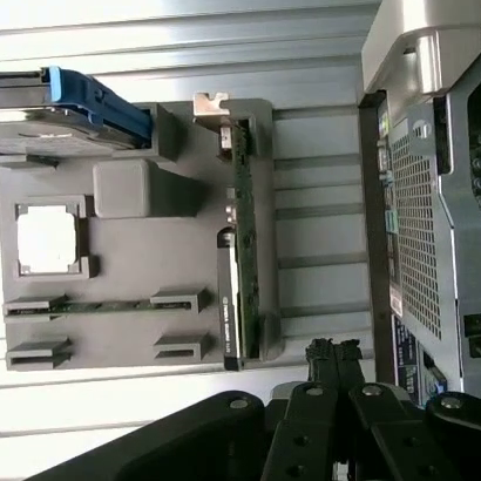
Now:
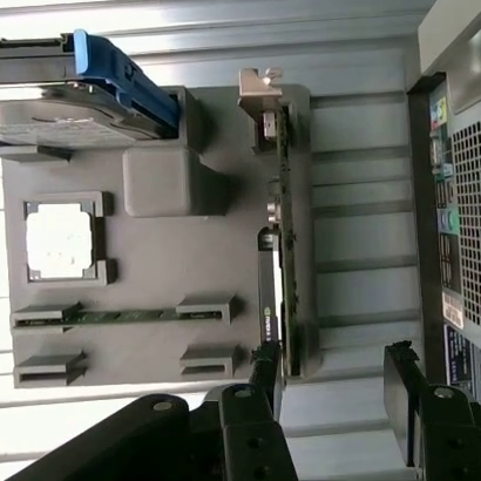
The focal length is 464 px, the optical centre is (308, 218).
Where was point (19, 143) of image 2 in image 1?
[10, 153]
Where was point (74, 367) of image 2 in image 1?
[60, 352]
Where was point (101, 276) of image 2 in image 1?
[84, 270]
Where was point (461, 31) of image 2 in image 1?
[383, 59]
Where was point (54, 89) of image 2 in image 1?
[36, 113]
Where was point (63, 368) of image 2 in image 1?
[50, 353]
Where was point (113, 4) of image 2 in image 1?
[96, 26]
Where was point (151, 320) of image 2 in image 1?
[129, 310]
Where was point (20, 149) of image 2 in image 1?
[11, 158]
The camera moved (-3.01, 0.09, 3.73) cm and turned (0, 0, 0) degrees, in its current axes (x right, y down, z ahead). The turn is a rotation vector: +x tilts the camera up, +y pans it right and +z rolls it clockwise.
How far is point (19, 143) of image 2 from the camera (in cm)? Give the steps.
In image 1: (10, 153)
Lens distortion: small
Corrected for the turn = (10, 153) rotated by (0, 0, 0) degrees = (10, 153)
Parallax in y = 153 - 143 = 10 px
Pixels from centre = 153 - 218 = -65 px
Depth = (focal length × move down - pixels from centre × move ahead) / parallax = (464 × 0.09 - (-65) × 3.73) / 10 = (41.76 - (-242.45)) / 10 = 284.21 / 10 = 28.4 cm
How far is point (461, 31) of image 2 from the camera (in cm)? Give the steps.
In image 1: (383, 59)
Lens distortion: small
Corrected for the turn = (383, 59) rotated by (0, 0, 0) degrees = (383, 59)
Parallax in x = 383 - 461 = -78 px
Pixels from centre = 383 - 308 = 75 px
Depth = (focal length × move right - pixels from centre × move ahead) / parallax = (464 × (-3.01) - 75 × 3.73) / (-78) = (-1396.64 - 279.75) / (-78) = -1676.39 / (-78) = 21.5 cm
